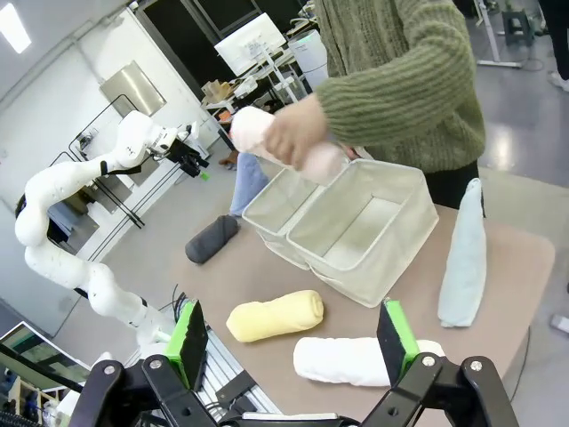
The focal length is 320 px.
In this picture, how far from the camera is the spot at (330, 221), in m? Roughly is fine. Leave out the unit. 0.81
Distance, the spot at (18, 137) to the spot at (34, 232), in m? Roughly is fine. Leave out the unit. 3.69
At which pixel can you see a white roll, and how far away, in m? (356, 360), 0.52 m
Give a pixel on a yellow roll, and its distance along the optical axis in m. (276, 315), 0.69 m
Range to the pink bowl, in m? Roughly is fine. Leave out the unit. Not in view
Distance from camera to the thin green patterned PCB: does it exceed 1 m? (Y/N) No thin green patterned PCB in view
